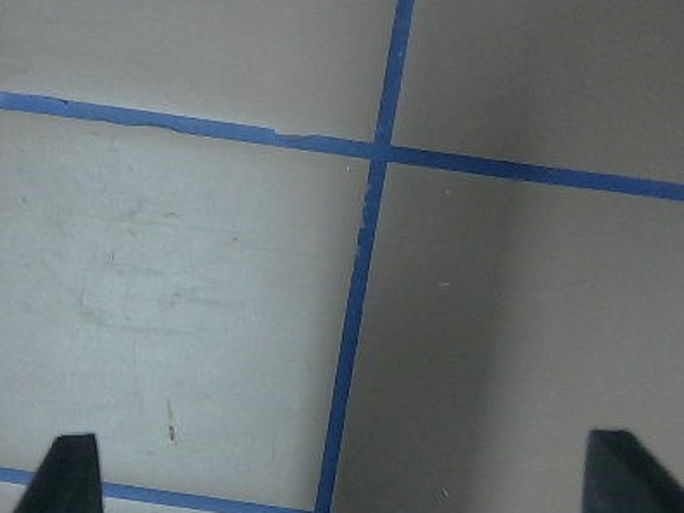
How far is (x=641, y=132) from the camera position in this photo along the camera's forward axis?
48.3 centimetres

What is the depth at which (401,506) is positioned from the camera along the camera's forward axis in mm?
522

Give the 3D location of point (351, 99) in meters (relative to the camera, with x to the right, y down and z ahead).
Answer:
(0.005, -0.092, 0.472)

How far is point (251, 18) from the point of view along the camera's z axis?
461 millimetres

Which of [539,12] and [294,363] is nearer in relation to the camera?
[539,12]

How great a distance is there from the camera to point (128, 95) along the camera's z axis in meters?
0.466

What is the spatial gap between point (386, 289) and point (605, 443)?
1.167 ft

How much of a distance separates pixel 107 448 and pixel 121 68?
0.238 meters

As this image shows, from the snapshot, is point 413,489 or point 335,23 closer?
point 335,23

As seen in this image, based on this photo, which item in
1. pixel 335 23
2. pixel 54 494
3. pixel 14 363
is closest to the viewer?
pixel 54 494

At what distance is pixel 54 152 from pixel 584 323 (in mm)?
336

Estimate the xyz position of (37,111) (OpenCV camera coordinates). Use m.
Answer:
(-0.180, -0.086, 0.466)

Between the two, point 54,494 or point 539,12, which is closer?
point 54,494

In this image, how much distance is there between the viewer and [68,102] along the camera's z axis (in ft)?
1.527

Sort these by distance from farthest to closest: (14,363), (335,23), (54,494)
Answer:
(14,363) → (335,23) → (54,494)

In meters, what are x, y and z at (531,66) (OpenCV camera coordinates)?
(0.108, -0.109, 0.473)

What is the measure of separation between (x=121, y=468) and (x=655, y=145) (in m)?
0.381

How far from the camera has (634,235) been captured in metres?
0.494

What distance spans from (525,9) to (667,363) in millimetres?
231

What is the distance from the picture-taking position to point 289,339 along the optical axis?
1.634 ft

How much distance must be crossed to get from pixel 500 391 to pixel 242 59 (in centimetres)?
25.5

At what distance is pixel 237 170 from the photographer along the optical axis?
477mm

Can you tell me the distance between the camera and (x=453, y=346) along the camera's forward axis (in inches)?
19.81
